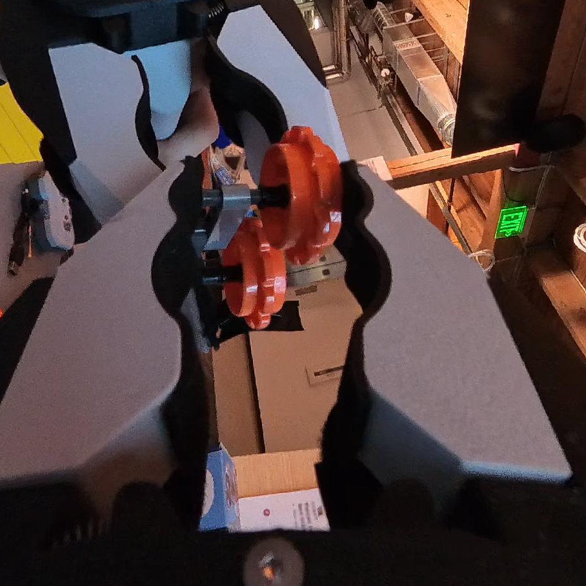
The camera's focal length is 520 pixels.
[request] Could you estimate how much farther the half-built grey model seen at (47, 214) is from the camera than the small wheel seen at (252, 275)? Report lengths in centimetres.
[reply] 49.6 cm behind.
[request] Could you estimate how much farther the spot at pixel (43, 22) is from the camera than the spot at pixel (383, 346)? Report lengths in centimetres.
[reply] 6.8 cm behind.
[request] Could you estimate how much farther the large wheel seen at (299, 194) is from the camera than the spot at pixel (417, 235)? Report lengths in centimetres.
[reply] 2.7 cm behind.
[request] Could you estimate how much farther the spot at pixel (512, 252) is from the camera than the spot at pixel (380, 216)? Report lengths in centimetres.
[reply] 483.5 cm behind.
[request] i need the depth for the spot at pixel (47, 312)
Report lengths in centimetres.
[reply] About 8.7 cm from the camera.
